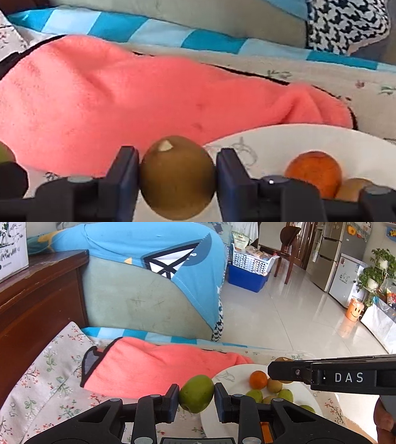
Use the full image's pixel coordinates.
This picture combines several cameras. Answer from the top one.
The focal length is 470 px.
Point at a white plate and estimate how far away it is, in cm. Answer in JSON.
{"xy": [383, 160], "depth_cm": 24.8}
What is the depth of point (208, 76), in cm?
33.6
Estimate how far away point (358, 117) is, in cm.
29.6
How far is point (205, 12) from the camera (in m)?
0.420
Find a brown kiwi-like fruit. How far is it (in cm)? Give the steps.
Location: (178, 178)
Edge pixels: (177, 136), (177, 220)
Apparent span = 220 − 136 = 84 px
True span ≈ 2.5 cm
Depth = focal length × true span ÷ apparent span = 470 × 2.5 ÷ 84 = 14.0 cm
